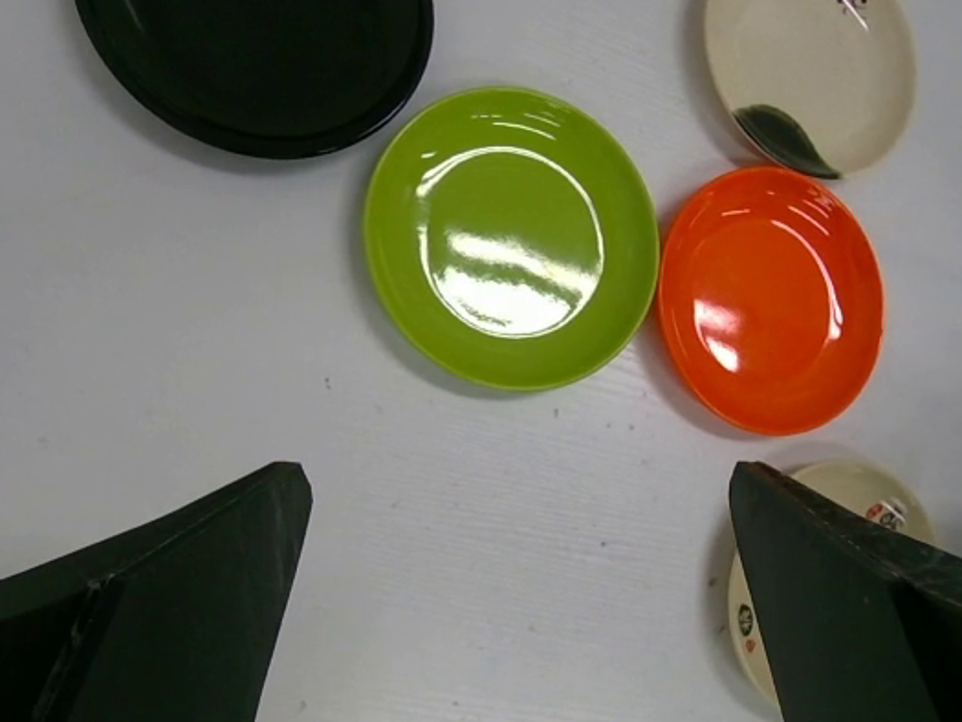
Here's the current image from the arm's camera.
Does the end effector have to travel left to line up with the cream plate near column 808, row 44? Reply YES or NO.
NO
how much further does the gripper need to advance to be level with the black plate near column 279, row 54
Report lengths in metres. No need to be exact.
0.24
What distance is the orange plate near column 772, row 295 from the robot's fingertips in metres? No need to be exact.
0.31
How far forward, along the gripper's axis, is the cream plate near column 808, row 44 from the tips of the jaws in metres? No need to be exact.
0.36
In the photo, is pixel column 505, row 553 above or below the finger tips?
below
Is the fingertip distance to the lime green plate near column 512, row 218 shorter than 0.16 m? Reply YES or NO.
NO
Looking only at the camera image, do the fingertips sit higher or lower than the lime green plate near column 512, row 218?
lower
